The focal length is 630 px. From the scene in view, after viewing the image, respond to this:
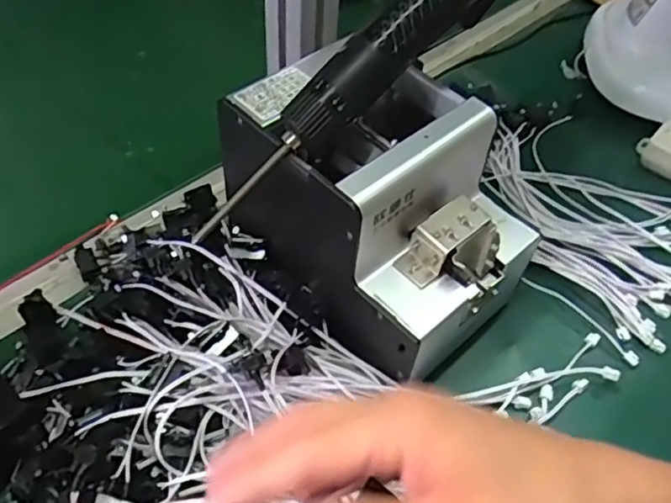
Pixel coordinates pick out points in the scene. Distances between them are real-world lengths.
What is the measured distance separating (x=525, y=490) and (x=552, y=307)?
28.5cm

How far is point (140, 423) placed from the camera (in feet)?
1.177

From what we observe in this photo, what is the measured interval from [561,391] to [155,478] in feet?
0.872

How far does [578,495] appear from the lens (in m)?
0.210

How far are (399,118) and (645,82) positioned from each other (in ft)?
1.044

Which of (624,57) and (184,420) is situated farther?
(624,57)

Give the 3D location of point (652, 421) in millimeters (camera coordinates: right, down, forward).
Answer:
(213, 114, 419)

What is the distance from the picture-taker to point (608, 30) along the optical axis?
628mm

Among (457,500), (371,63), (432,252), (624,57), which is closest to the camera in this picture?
(457,500)

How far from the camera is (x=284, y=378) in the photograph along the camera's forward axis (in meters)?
0.386

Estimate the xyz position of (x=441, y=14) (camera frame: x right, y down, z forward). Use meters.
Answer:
(0.059, -0.133, 0.353)

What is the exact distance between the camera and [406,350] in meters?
0.369

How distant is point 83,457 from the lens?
33.9 cm

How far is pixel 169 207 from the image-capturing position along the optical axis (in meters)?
0.500

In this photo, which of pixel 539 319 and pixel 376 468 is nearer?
pixel 376 468

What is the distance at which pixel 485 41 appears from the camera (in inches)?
26.98

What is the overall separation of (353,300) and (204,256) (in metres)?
0.108

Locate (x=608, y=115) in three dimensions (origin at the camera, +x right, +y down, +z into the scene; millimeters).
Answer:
(268, -133, 615)

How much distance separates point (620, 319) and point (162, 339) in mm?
327

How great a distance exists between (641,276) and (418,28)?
0.906ft

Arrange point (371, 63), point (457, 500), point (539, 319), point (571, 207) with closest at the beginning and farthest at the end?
point (457, 500), point (371, 63), point (539, 319), point (571, 207)

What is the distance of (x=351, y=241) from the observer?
0.354 metres

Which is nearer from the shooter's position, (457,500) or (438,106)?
(457,500)
